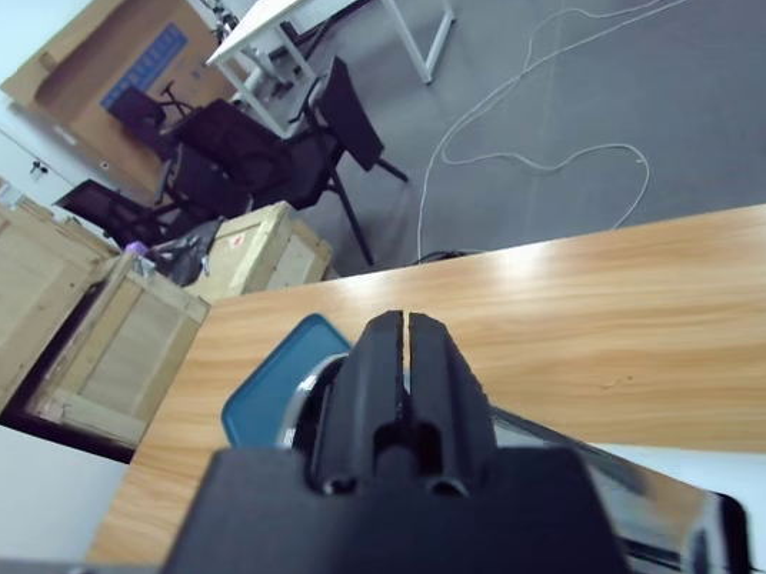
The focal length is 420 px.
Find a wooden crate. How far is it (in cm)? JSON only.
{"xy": [112, 371], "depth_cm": 96.6}
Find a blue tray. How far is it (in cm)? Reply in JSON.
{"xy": [255, 410], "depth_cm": 66.8}
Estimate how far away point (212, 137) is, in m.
1.749
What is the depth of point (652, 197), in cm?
139.8
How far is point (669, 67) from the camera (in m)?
1.657
